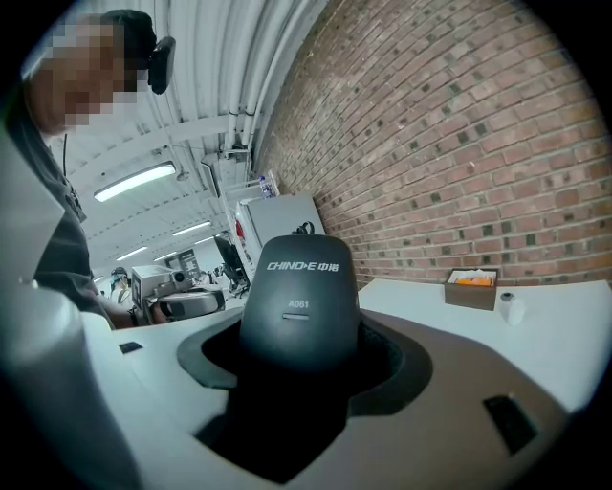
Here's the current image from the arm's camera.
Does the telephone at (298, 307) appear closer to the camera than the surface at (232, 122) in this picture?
Yes.
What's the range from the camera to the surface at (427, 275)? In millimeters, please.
About 569 mm.
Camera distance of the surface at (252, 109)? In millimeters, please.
The surface at (252, 109) sits about 1041 mm away.
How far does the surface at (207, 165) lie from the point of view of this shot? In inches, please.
It's about 67.6 in away.
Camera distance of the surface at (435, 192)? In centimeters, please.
It's roughly 44.6 cm from the lens.
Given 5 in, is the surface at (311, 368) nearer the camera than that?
Yes.
